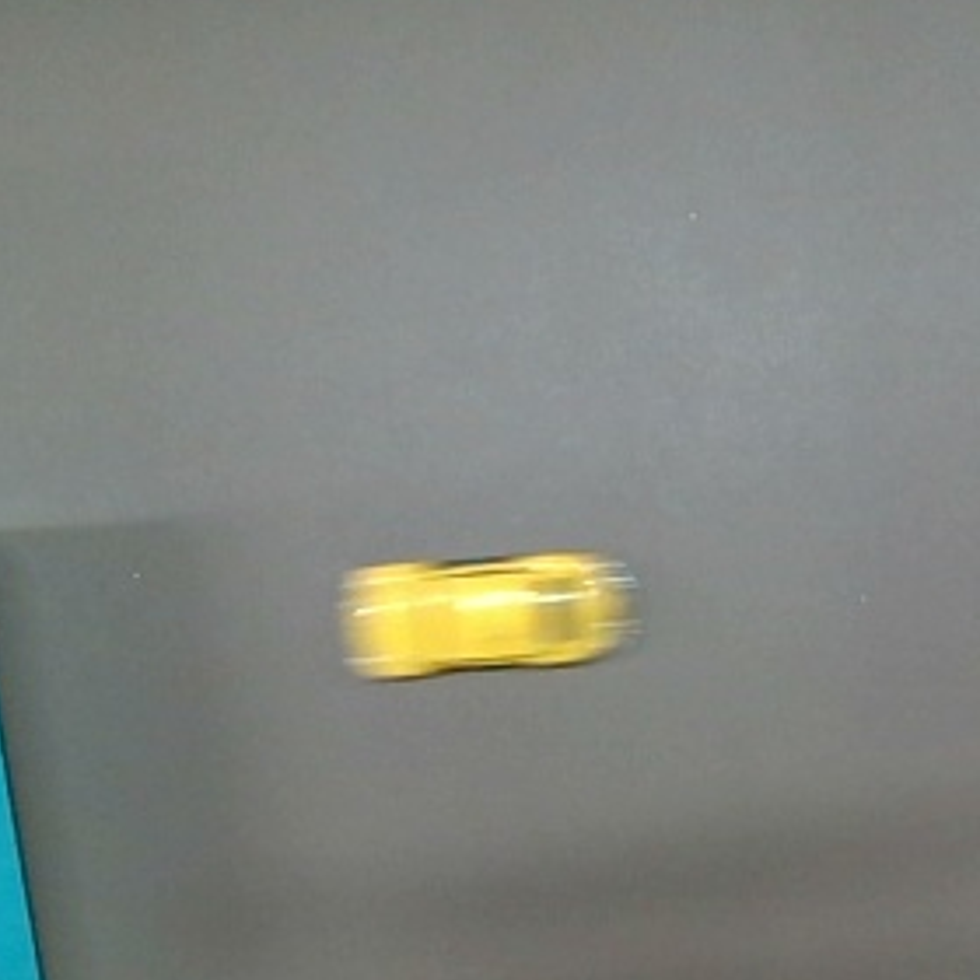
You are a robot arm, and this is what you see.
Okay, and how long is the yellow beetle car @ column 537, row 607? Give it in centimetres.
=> 13 cm
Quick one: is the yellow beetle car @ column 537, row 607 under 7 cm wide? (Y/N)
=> Y
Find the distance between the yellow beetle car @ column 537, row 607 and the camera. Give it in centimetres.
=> 58 cm
